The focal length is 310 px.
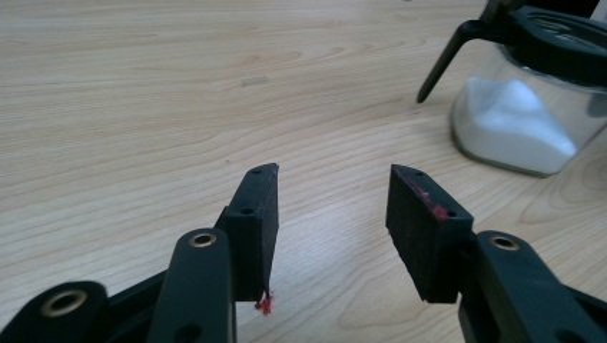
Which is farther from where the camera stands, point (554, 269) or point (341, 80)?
point (341, 80)

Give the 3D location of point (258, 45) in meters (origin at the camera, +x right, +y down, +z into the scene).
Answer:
(-0.041, -0.118, 0.288)

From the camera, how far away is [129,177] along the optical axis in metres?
0.160

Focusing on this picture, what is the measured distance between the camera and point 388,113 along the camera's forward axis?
9.37 inches

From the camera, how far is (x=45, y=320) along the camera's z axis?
1.93 inches

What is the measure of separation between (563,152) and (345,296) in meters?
0.163

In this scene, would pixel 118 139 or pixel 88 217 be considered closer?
pixel 88 217

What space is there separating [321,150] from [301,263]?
80 millimetres

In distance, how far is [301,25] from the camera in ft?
1.113

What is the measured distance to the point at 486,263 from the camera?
0.061 metres

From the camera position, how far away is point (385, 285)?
0.451ft

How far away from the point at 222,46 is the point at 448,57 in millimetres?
187

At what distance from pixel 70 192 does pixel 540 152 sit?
0.865ft

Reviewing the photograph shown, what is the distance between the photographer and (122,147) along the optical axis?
0.174 metres

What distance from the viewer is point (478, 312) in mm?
64

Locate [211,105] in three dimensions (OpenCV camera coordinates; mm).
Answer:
(-63, -46, 214)

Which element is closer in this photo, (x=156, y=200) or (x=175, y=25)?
(x=156, y=200)
